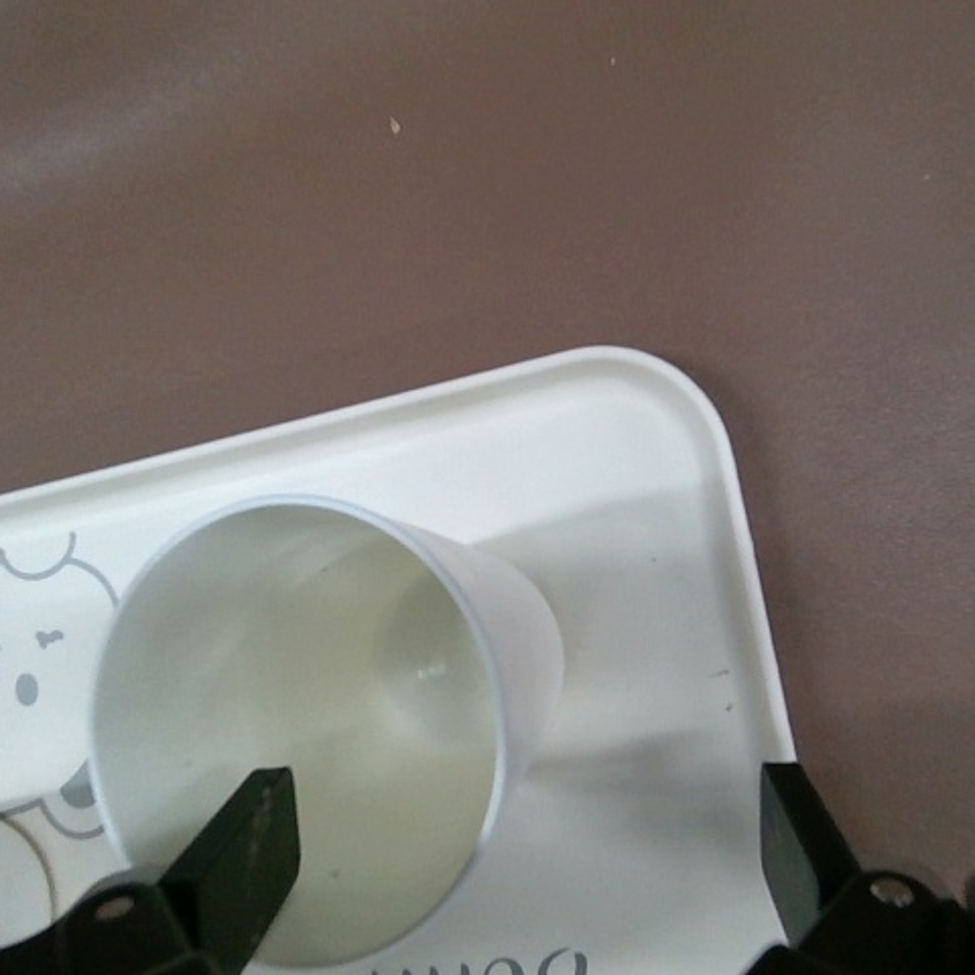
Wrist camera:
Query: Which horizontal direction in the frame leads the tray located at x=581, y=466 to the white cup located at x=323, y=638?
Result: left
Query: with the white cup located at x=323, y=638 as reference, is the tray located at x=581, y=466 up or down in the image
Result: up
